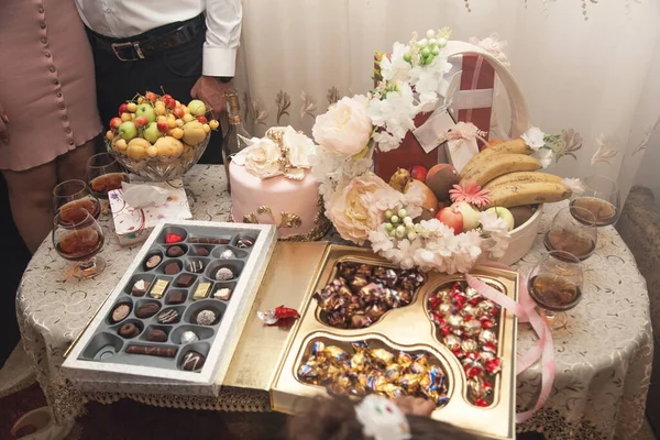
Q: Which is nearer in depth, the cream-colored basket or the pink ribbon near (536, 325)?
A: The pink ribbon.
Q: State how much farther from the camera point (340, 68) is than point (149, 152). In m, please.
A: Roughly 0.41 metres.
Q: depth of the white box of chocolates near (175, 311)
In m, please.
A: Roughly 1.28 metres.
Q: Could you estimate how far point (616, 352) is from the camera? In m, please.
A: Roughly 1.22 metres.
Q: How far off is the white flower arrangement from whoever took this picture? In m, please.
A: Roughly 1.36 metres.
